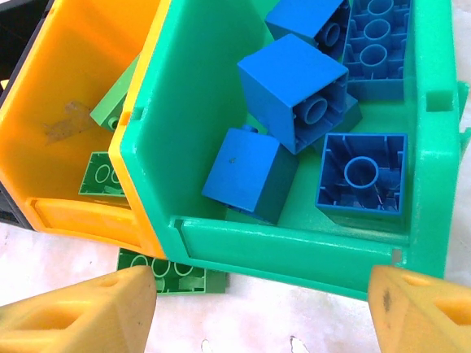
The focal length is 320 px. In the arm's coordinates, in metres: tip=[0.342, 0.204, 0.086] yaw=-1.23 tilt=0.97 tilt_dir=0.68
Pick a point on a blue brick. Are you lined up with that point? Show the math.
Blue brick: at (294, 84)
Where the gripper would land if lowered straight down: (305, 289)
Offset right in the picture ≈ 0.010 m, after correcting for the viewing angle (in raw pixels, the point is left of the landing spot)
Offset up in the picture ≈ 0.076 m
Picture right, in the arm's axes = (cos(yaw), sin(yaw)) = (cos(-1.23), sin(-1.23)) = (0.334, -0.942)
Picture up, in the arm's axes = (-sin(yaw), cos(yaw)) = (0.942, 0.334)
Move = offset right × picture right + offset up × picture up = 0.010 × (0.334, -0.942) + 0.076 × (0.942, 0.334) = (0.075, 0.016) m
New position = tip + move = (0.342, 0.204) + (0.075, 0.016) = (0.417, 0.220) m
Distance to move = √(0.075² + 0.016²) = 0.077 m
Lined up (within 0.02 m)? 0.077 ≥ 0.02, so no
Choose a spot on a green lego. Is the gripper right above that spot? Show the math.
Green lego: at (107, 111)
Where the gripper would land if lowered straight down: (305, 289)
Offset right in the picture ≈ -0.136 m
Offset up in the picture ≈ 0.120 m
Picture right, in the arm's axes = (cos(yaw), sin(yaw)) = (cos(-1.23), sin(-1.23)) = (0.334, -0.942)
Picture up, in the arm's axes = (-sin(yaw), cos(yaw)) = (0.942, 0.334)
Move = offset right × picture right + offset up × picture up = -0.136 × (0.334, -0.942) + 0.120 × (0.942, 0.334) = (0.068, 0.168) m
New position = tip + move = (0.342, 0.204) + (0.068, 0.168) = (0.410, 0.372) m
Distance to move = √(0.068² + 0.168²) = 0.181 m
Lined up (within 0.02 m)? 0.181 ≥ 0.02, so no
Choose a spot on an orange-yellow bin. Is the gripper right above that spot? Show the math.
Orange-yellow bin: at (107, 6)
Where the gripper would land if lowered straight down: (305, 289)
Offset right in the picture ≈ -0.130 m
Offset up in the picture ≈ 0.198 m
Picture right, in the arm's axes = (cos(yaw), sin(yaw)) = (cos(-1.23), sin(-1.23)) = (0.334, -0.942)
Picture up, in the arm's axes = (-sin(yaw), cos(yaw)) = (0.942, 0.334)
Move = offset right × picture right + offset up × picture up = -0.130 × (0.334, -0.942) + 0.198 × (0.942, 0.334) = (0.143, 0.189) m
New position = tip + move = (0.342, 0.204) + (0.143, 0.189) = (0.485, 0.393) m
Distance to move = √(0.143² + 0.189²) = 0.237 m
Lined up (within 0.02 m)? 0.237 ≥ 0.02, so no
